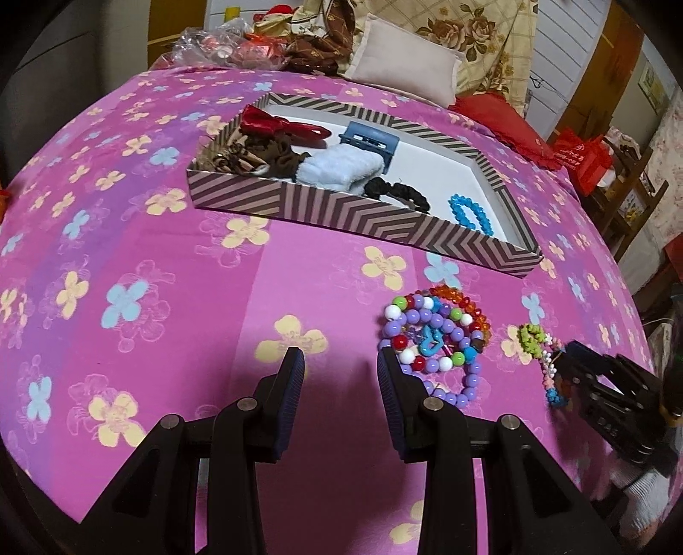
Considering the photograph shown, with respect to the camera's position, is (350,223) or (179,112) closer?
(350,223)

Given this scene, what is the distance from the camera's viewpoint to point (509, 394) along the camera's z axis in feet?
0.52

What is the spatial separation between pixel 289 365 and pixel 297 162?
0.606 ft

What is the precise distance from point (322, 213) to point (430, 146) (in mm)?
262

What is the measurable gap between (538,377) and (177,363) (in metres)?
0.27

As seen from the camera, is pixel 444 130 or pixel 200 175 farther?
pixel 444 130

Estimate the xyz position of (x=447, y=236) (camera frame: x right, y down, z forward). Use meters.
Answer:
(0.085, -0.040, 0.198)

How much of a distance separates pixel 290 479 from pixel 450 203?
0.969 ft

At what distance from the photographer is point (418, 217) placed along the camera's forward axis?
0.18 metres

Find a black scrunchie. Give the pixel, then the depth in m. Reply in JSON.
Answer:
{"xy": [401, 190], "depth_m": 0.237}

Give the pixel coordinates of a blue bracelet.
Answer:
(469,214)

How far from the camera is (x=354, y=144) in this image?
251 mm

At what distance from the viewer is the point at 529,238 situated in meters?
0.23

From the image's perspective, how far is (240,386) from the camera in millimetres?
129

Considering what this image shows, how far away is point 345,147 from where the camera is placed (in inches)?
8.73

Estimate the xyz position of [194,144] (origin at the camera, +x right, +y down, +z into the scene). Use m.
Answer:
(-0.176, -0.169, 0.243)

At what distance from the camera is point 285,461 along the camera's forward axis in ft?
0.37

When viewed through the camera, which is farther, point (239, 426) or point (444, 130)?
point (444, 130)

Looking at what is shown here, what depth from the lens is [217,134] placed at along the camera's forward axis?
0.633ft

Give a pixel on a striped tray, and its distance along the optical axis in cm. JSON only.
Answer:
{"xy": [342, 209], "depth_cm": 18.5}
